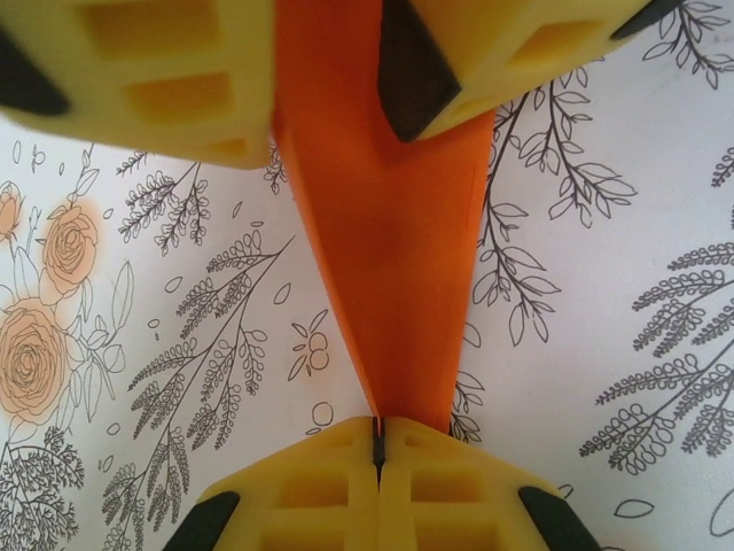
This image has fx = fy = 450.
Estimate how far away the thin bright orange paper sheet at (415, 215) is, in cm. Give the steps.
Actual span ≈ 3.7 cm
Endpoints: (303, 214), (480, 216)
Span in the image = √((480 - 303)² + (216 - 214)²) = 177 px
Distance = focal length · actual span / span in the image = 450 · 3.7 / 177 = 9.4 cm
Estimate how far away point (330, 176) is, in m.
0.095
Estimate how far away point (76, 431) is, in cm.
13.8
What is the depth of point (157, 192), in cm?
13.2
